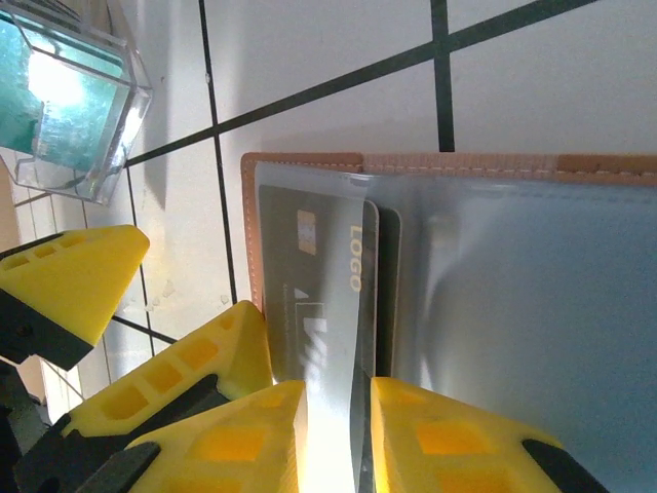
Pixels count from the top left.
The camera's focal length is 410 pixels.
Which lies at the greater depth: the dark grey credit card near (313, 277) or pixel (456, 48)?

The dark grey credit card near (313, 277) is the more distant one.

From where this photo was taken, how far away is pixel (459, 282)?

Depth: 9.2 centimetres.

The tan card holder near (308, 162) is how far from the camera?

Somewhere near 12.5 centimetres.

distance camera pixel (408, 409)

The depth is 7.3 centimetres.

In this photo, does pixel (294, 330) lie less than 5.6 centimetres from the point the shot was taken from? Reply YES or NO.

NO

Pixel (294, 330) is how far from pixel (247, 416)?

The distance is about 5.9 centimetres.

